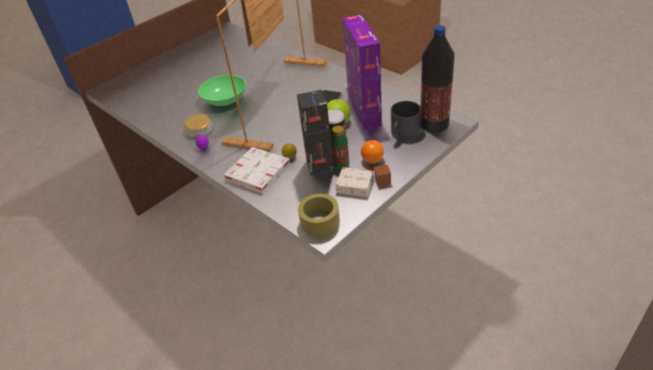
depth of the surface at (348, 119)
Use a full sentence.
=> The depth at the surface at (348, 119) is 1.63 metres.
Range to the bottle at pixel (339, 147)? Use a full sentence.
=> The camera is separated from the bottle at pixel (339, 147) by 1.45 metres.
Depth estimate for the can at pixel (198, 125), please. Use a full sentence.
=> The depth at the can at pixel (198, 125) is 1.66 metres.
Depth to the box at pixel (257, 169), please. Use a full sentence.
=> The box at pixel (257, 169) sits 1.50 metres from the camera.
Is the surface at (302, 209) or the surface at (472, 239) the nearer one? Use a full sentence.
=> Of the surface at (302, 209) and the surface at (472, 239), the lower depth value goes to the surface at (302, 209).
